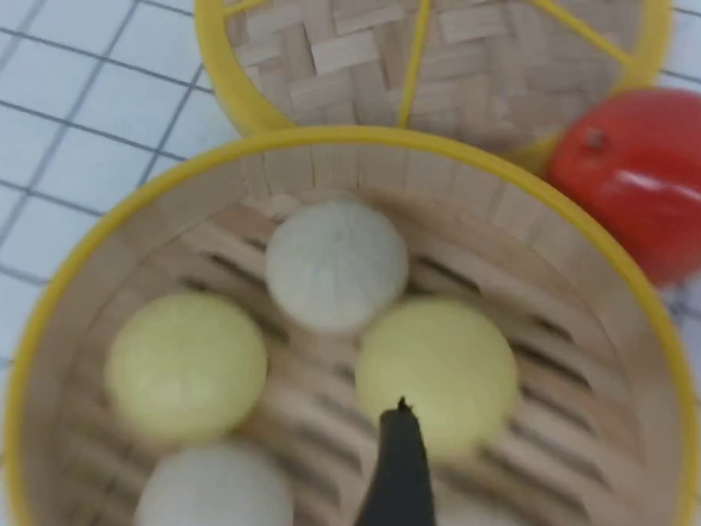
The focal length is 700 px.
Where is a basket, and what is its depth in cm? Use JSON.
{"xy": [487, 80], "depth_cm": 30.2}
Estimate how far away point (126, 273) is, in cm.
27.3
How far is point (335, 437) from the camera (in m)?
0.27
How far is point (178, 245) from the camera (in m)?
0.28
